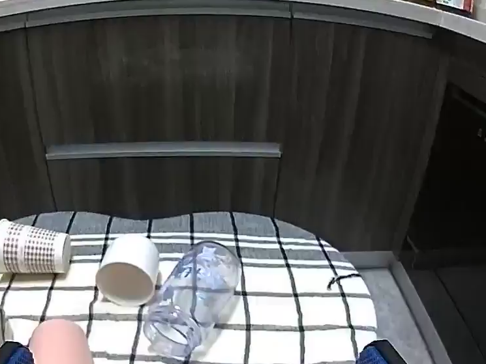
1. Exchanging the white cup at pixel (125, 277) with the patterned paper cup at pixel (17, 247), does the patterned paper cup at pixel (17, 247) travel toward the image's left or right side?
Right
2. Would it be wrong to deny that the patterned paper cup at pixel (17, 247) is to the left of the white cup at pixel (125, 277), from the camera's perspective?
Yes
